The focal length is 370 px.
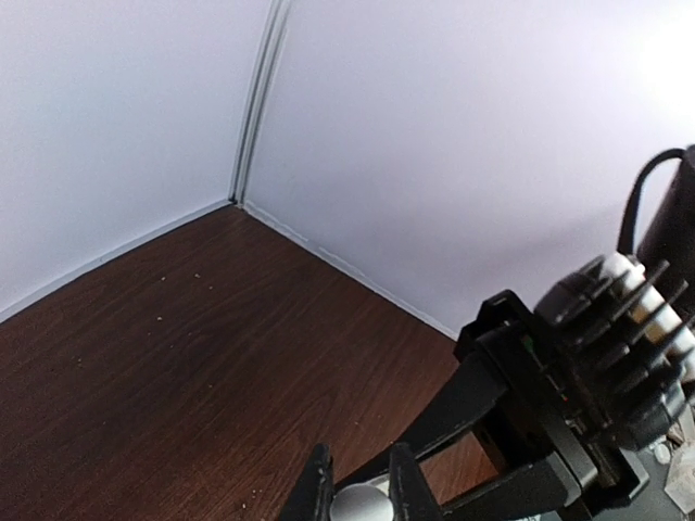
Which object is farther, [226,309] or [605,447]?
[226,309]

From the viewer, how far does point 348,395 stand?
0.50 meters

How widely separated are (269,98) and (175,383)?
22.64 inches

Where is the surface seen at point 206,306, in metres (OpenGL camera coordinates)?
(-0.233, -0.054, -0.534)

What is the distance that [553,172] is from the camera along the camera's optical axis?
50.9 cm

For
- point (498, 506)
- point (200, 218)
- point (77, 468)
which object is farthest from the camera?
point (200, 218)

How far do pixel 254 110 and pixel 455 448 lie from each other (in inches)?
28.64

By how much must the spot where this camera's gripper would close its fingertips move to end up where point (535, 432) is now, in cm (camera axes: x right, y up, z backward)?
(6.2, -0.4, -1.7)

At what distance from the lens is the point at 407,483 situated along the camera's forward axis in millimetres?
71

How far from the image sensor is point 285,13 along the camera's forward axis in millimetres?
579

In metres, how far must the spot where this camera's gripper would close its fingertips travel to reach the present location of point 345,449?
0.38

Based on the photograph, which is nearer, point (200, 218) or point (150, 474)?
point (150, 474)

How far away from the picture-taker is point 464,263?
64.5 cm

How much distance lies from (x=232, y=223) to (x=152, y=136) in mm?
252

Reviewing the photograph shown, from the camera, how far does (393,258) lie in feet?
2.33

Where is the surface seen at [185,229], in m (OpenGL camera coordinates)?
(-0.334, 0.082, -0.654)

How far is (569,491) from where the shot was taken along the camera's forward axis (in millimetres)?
91

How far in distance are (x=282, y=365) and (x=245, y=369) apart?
0.05m

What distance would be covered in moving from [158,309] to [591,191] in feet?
2.28

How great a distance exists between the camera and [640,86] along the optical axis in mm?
384

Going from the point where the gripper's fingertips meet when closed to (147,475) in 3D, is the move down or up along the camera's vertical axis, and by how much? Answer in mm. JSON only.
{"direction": "down", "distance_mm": 172}

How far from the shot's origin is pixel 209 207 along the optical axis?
0.74 m

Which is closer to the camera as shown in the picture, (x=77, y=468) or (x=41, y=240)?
(x=77, y=468)

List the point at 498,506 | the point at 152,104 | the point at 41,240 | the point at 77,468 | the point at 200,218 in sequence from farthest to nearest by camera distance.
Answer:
the point at 200,218
the point at 152,104
the point at 41,240
the point at 77,468
the point at 498,506

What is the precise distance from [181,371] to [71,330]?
0.18 meters

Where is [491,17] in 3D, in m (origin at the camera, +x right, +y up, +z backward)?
(0.208, 0.393, -0.447)

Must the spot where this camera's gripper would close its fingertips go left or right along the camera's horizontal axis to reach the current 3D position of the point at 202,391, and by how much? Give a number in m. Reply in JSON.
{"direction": "left", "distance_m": 0.200}
